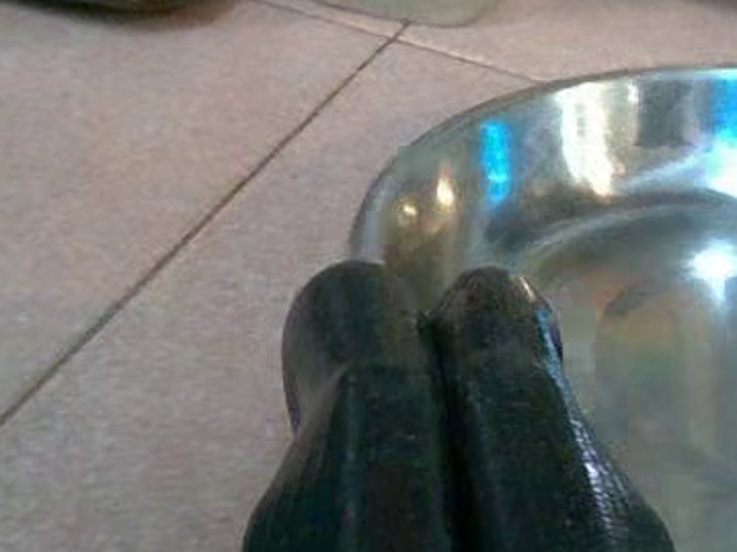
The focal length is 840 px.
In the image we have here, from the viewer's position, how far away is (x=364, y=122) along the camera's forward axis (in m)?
0.234

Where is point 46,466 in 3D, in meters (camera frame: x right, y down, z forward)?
(-0.056, 0.033, 0.143)

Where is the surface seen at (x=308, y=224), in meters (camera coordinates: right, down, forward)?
(-0.014, -0.012, 0.197)

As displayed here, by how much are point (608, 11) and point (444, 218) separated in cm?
16.6

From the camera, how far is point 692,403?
164mm

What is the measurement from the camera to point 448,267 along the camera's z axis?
0.177m

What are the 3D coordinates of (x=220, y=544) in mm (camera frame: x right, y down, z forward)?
(-24, 44, 135)

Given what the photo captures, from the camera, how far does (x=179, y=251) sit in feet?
0.611

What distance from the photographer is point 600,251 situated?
0.197 m

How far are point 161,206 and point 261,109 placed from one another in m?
0.051

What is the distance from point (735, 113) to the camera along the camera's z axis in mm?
213

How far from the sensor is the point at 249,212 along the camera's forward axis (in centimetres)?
19.9

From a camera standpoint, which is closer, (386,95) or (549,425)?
(549,425)

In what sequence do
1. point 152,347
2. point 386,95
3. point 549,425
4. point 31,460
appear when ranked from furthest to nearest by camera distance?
point 386,95 > point 152,347 > point 31,460 > point 549,425

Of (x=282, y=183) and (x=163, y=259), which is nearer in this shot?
(x=163, y=259)

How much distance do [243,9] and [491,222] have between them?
13.7 cm

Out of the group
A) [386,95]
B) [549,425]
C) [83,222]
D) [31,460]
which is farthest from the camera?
[386,95]

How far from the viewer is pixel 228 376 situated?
161mm

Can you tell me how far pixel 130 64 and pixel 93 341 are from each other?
0.112 metres

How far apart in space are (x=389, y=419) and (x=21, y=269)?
5.36 inches

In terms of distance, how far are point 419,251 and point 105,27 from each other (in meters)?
0.148

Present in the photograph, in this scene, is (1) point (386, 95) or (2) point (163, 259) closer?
(2) point (163, 259)

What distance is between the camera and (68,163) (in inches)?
8.12
